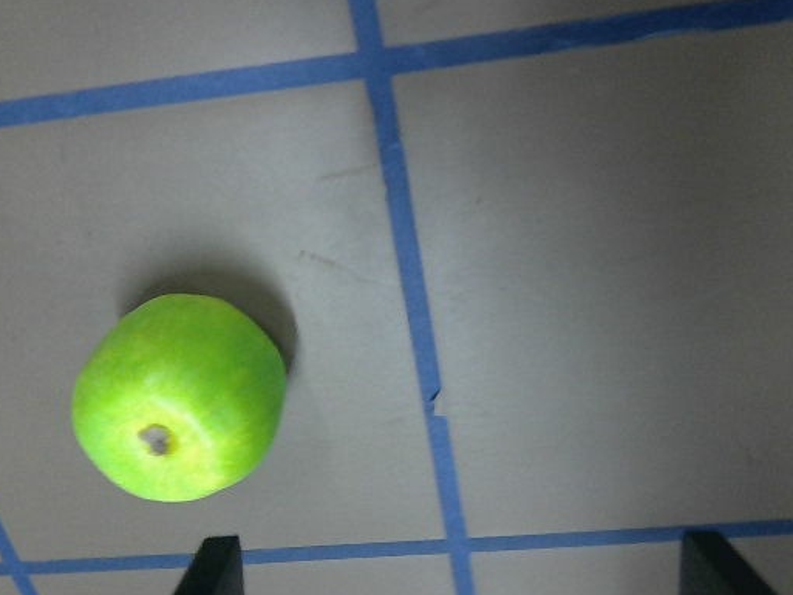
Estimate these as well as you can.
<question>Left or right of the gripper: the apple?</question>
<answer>left</answer>
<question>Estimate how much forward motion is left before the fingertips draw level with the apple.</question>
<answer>approx. 9.4 cm</answer>
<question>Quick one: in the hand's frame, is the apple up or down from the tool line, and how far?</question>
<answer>1.1 cm up</answer>
